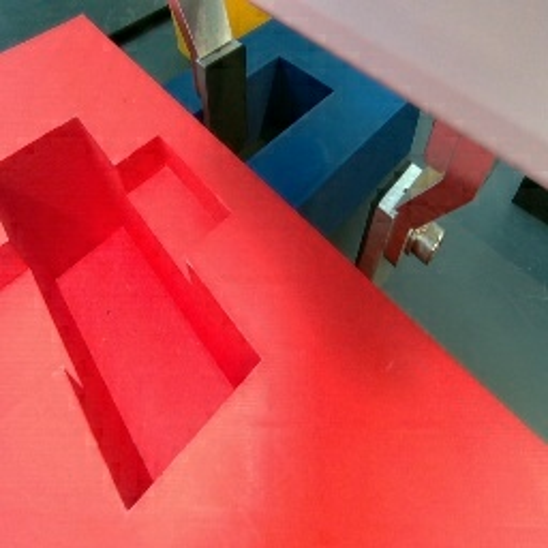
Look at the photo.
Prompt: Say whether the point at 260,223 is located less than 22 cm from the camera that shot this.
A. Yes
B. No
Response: A.

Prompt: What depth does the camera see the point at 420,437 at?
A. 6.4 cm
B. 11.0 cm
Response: A.

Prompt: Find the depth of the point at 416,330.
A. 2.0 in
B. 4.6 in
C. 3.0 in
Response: C.

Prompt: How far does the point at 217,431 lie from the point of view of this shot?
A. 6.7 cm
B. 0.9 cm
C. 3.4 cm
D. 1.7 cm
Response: A.

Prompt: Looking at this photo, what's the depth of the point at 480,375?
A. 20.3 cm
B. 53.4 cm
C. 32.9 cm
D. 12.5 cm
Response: D.

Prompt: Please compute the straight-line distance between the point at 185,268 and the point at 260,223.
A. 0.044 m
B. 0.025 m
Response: B.

